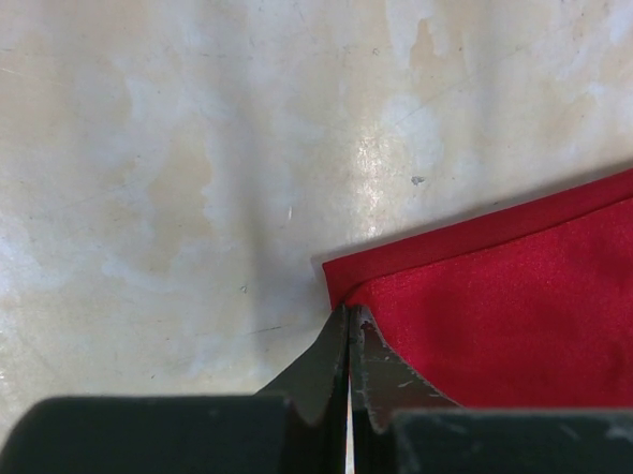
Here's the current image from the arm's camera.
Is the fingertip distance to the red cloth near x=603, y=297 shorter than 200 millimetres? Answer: yes
